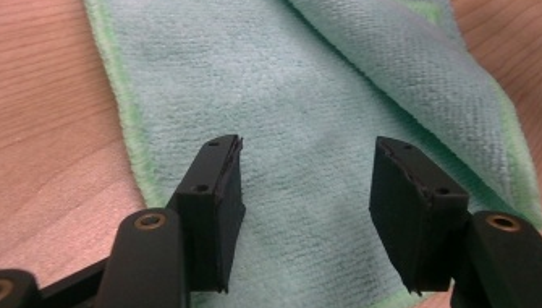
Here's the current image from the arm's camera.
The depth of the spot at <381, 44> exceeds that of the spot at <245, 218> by 36 mm.
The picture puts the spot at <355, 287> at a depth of 106 mm.
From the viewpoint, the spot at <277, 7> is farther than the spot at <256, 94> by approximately 23 mm.
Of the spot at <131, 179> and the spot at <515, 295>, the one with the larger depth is the spot at <131, 179>.
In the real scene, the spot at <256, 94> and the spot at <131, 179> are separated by 51 mm, point to point.
